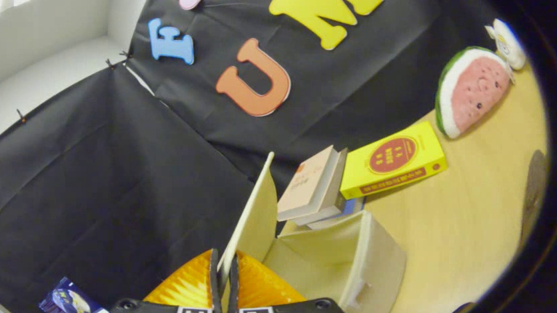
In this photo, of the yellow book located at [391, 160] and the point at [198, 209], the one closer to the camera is the yellow book located at [391, 160].
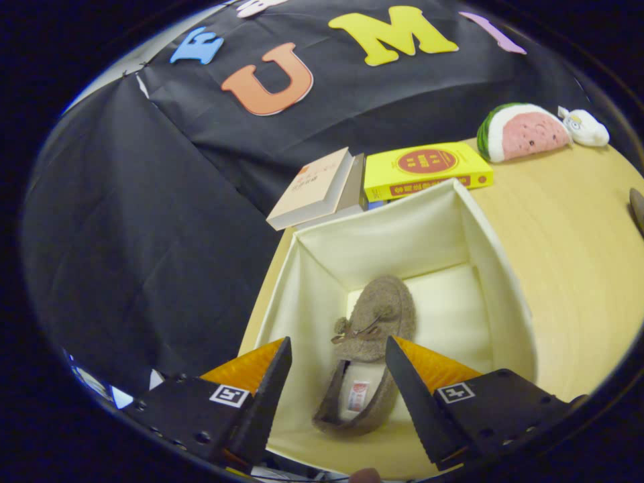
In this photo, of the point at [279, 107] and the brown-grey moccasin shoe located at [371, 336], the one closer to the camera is the brown-grey moccasin shoe located at [371, 336].
